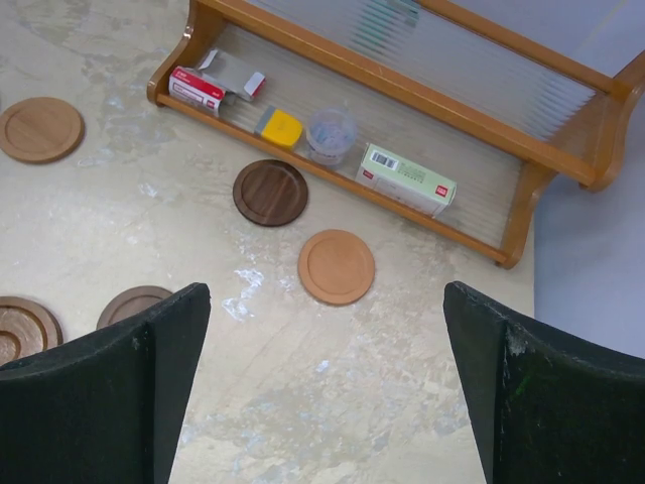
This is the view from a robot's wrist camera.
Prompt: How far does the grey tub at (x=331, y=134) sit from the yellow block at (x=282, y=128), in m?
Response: Straight line: 0.061 m.

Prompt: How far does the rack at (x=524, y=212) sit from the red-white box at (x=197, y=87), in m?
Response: Straight line: 0.430 m.

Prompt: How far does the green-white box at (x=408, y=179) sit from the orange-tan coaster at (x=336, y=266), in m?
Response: Straight line: 0.130 m.

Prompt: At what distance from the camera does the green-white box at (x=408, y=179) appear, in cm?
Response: I'd say 45.6 cm.

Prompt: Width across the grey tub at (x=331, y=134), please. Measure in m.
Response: My estimate is 0.057 m.

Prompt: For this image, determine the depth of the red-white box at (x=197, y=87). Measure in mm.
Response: Depth: 472 mm.

